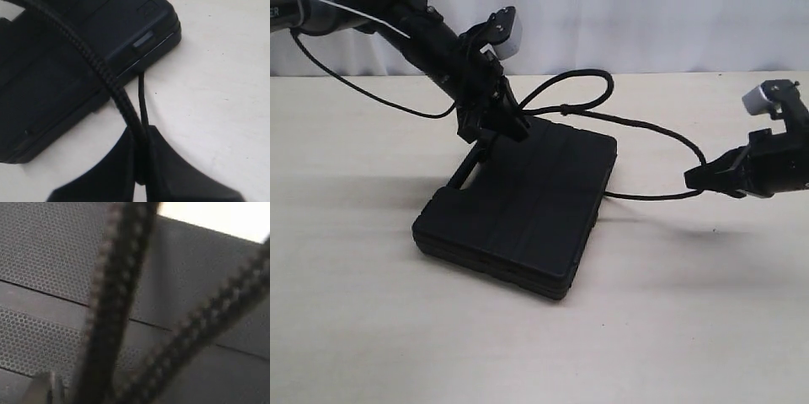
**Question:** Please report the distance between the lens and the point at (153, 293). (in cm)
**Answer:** 21.3 centimetres

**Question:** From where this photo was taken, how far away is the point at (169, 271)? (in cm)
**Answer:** 21.8 centimetres

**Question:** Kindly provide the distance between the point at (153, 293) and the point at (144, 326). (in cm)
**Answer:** 1.7 centimetres

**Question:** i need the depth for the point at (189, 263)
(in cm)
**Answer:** 22.1 centimetres

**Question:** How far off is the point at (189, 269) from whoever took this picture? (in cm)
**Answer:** 22.0 centimetres

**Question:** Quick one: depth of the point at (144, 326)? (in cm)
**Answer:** 20.6 centimetres

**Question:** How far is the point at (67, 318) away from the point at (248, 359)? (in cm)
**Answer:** 8.3 centimetres

